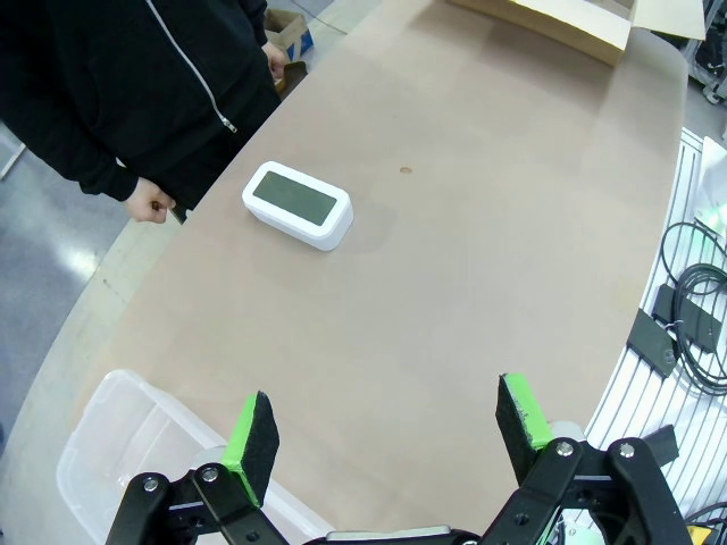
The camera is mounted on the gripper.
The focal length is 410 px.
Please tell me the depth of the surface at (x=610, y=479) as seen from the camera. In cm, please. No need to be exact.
Close to 9 cm.
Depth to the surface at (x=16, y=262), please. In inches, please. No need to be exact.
About 68 in from the camera.
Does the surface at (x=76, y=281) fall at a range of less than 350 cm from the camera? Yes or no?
Yes.
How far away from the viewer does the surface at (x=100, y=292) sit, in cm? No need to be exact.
I'd estimate 156 cm.
